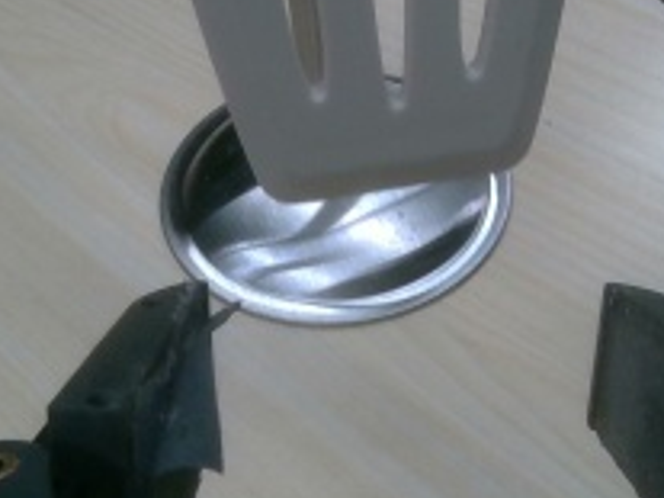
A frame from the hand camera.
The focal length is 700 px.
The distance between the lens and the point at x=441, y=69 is 5.6 inches.
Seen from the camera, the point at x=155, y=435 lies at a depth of 2.9 inches.
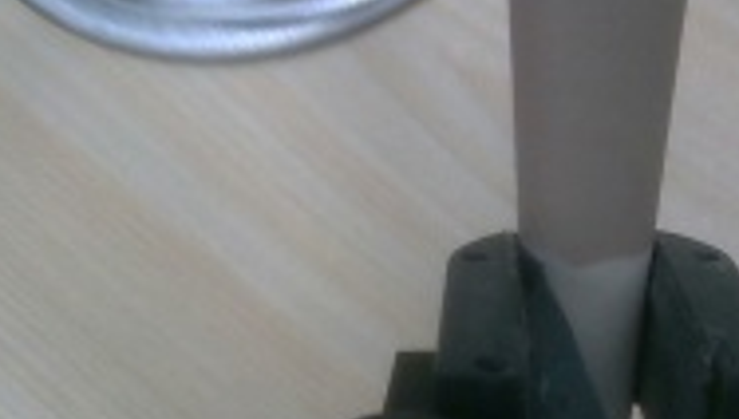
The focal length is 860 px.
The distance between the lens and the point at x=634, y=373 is 3.6 inches.
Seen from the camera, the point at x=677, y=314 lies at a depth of 3.2 inches.
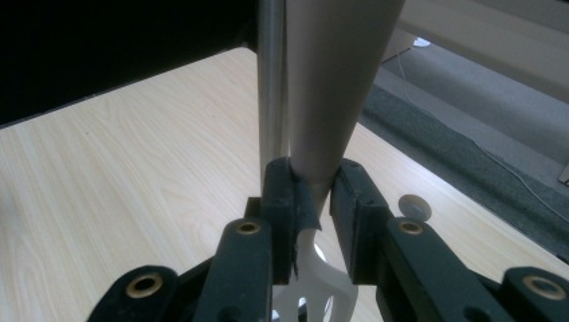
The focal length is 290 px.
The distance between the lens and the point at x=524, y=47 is 49.6 inches.
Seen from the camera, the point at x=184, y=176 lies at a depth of 17.7 inches.
